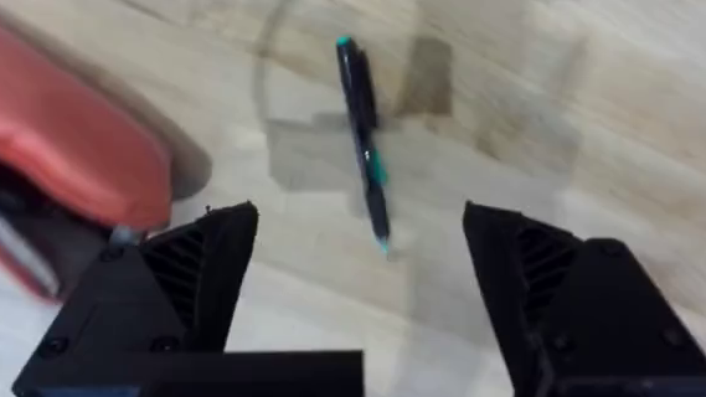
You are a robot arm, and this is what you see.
The scene depth at the surface at 412,13 is 25.8 cm.
Of the surface at 326,297 and the bag seen at 66,154, the one sitting further away is the surface at 326,297.
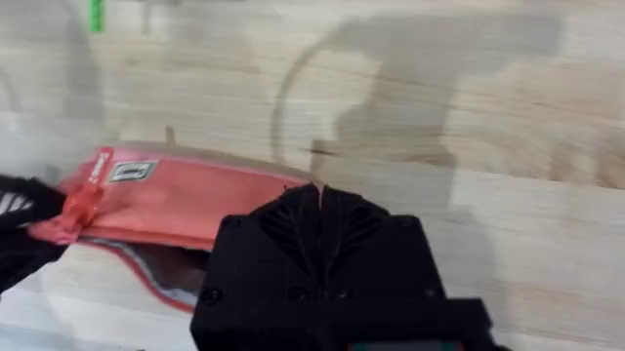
The scene depth at the bag seen at 186,199 is 24.7 cm.
Of the surface at 493,219 and the surface at 101,214, the one sitting further away is the surface at 493,219.
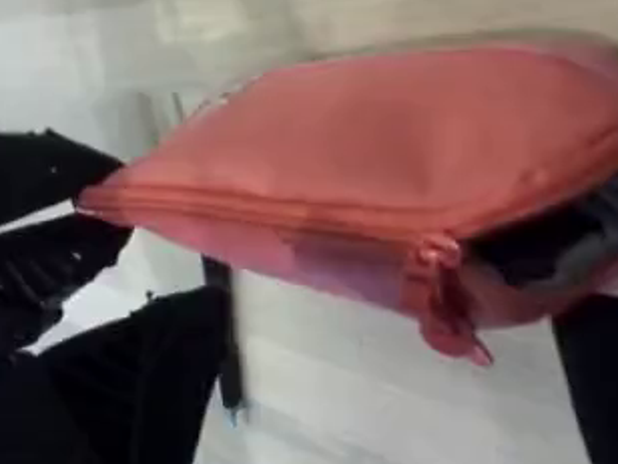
The scene depth at the bag seen at 376,153 is 20.7 cm.
Of the surface at 496,462 and the surface at 159,107, the one sitting further away is the surface at 159,107.
